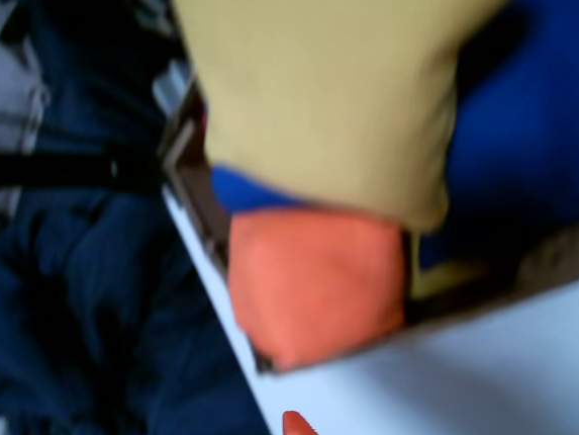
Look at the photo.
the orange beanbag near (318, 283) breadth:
7 cm
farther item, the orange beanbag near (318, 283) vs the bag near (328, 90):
the orange beanbag
